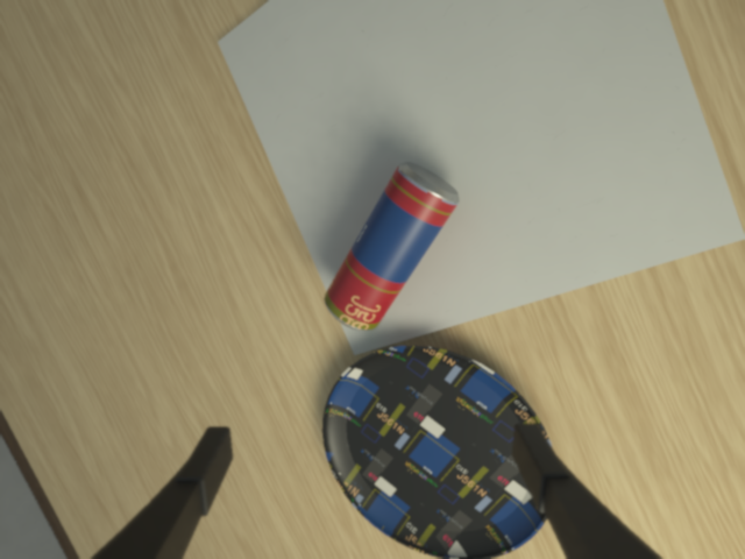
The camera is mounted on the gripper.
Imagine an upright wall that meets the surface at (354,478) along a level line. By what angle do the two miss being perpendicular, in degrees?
roughly 27°
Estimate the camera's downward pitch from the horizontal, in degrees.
roughly 64°
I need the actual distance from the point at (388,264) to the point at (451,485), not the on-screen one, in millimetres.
roughly 227 mm
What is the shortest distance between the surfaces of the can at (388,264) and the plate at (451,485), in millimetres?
roughly 24 mm
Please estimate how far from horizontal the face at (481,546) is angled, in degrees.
roughly 36°
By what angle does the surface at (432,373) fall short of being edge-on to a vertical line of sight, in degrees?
roughly 90°
